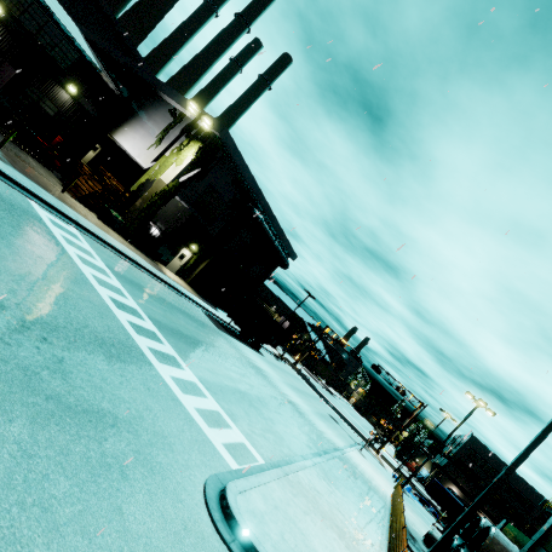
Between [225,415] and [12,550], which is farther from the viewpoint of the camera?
[225,415]

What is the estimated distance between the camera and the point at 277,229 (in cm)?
4002

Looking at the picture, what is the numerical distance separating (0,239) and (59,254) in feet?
10.2

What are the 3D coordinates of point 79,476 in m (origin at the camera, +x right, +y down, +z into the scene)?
(-2.92, 2.98, 5.48)

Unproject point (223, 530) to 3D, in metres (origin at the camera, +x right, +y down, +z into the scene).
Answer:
(-1.02, 4.92, 7.15)

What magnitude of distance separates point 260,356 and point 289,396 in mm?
7916

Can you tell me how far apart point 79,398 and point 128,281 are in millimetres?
12465

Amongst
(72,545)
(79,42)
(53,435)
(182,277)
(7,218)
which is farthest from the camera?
(182,277)

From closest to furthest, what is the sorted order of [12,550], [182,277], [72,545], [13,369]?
1. [12,550]
2. [72,545]
3. [13,369]
4. [182,277]

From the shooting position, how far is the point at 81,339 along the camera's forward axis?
9.36m

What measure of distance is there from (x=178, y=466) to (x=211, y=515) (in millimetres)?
1215

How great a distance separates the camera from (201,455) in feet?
30.4

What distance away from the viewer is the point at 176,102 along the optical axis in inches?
1171

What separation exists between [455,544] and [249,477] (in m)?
16.1

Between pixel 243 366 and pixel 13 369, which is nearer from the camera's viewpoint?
pixel 13 369

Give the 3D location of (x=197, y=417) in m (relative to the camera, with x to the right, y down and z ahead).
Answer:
(-2.34, 4.22, 11.22)

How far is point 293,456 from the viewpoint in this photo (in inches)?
625

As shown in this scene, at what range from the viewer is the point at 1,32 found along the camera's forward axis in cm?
2423

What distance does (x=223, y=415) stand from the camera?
13219mm

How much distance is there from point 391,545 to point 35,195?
20.8 metres

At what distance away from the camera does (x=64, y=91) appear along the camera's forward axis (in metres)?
28.5

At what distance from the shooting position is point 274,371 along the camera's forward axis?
37.0 meters

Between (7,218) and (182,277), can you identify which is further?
(182,277)
